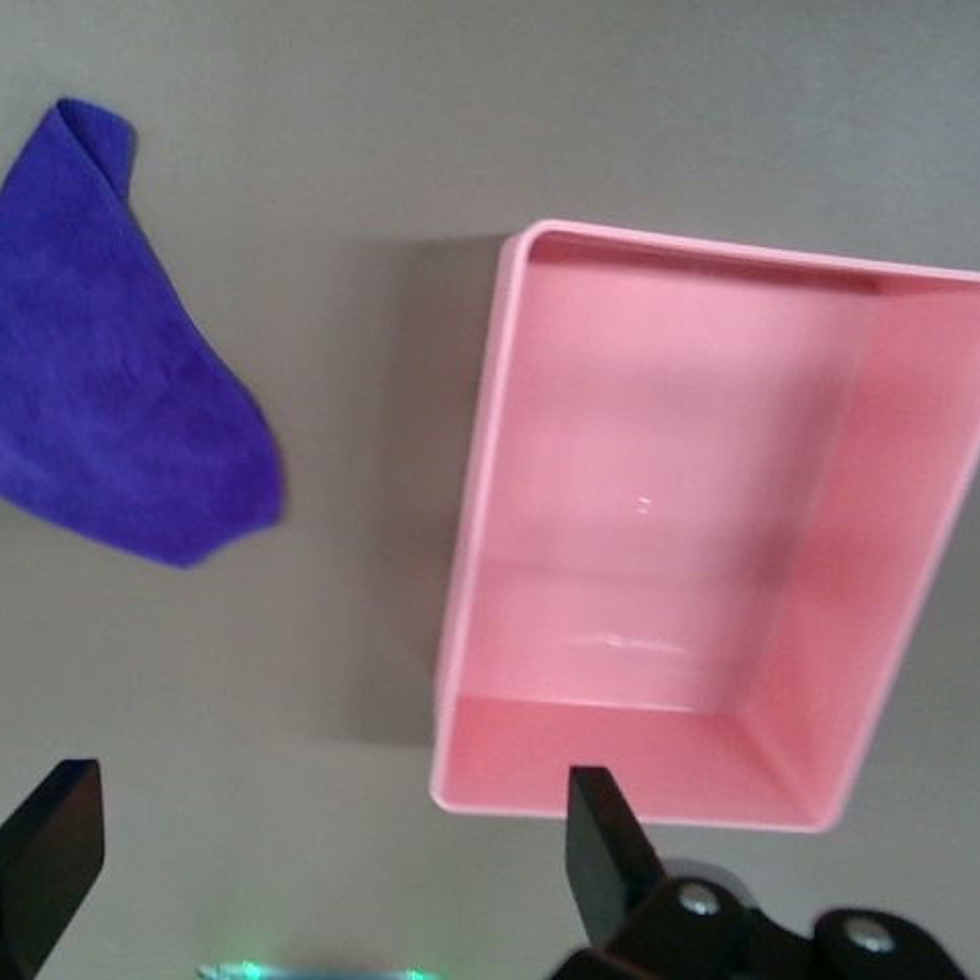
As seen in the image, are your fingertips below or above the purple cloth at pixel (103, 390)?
Below.
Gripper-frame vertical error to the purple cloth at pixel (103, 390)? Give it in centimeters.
Up by 8.4 centimeters.
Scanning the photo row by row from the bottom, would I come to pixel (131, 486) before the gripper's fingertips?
No.
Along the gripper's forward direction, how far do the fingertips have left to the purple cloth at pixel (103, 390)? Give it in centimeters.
Around 30.2 centimeters.
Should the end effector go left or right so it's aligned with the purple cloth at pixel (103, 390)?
Left.
